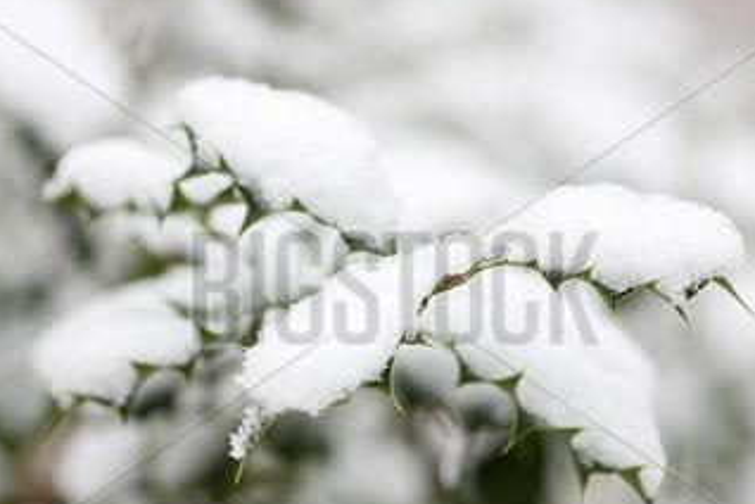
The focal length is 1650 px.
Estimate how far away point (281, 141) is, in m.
0.37
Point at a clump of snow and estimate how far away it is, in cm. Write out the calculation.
Position in the image: (623, 238)
Edges: (499, 227), (744, 250)
Span in the image = √((744 − 499)² + (250 − 227)²) = 246 px
True span ≈ 5.0 cm
Depth = focal length × true span / span in the image = 1650 × 5.0 / 246 = 33.5 cm
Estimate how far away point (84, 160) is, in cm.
43.0
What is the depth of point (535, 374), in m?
0.36
